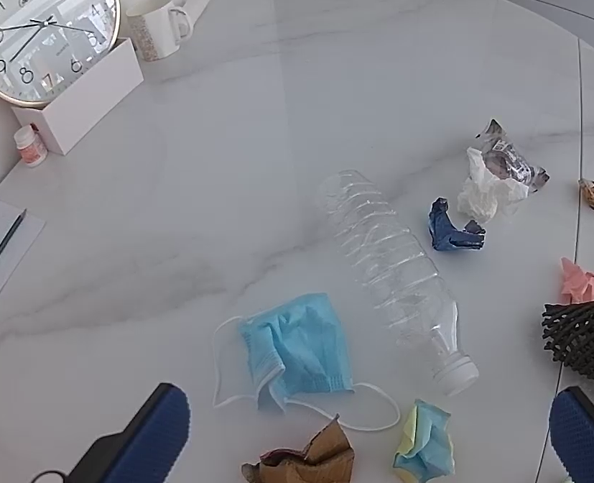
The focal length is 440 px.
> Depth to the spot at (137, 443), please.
8.8cm
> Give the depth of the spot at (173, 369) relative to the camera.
38.0cm
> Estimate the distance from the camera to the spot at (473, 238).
38.9cm
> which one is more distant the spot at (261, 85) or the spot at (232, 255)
The spot at (261, 85)
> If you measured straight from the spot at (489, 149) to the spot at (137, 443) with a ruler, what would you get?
44.4cm
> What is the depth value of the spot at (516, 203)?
44.8cm
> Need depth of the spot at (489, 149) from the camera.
43.3cm
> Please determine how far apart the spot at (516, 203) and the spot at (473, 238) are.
10.6cm
